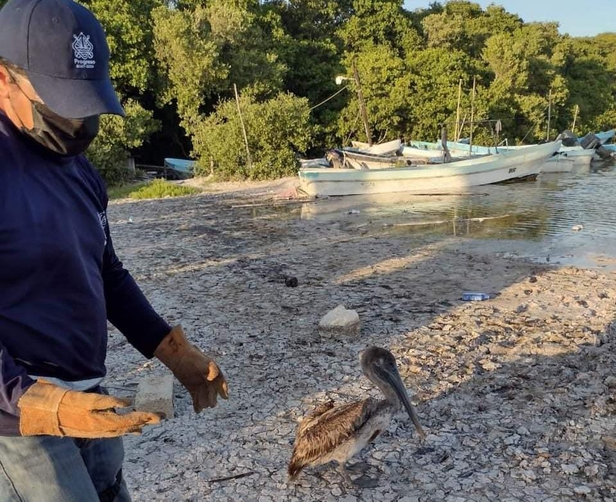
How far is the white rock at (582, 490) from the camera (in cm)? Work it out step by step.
Opposite edges: (573, 490), (591, 490)
Actual size ≈ 11.7 cm
Size in pixels = 591 − 573 = 18 px
Focal length ≈ 550 px
Distance from the camera = focal length × actual size ÷ size in pixels = 550 × 11.7 ÷ 18 = 357.5 cm
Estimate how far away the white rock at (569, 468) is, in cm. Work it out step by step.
Opposite edges: (561, 469), (579, 469)
Actual size ≈ 12.7 cm
Size in pixels = 579 − 561 = 18 px
Distance from the camera = focal length × actual size ÷ size in pixels = 550 × 12.7 ÷ 18 = 388.1 cm
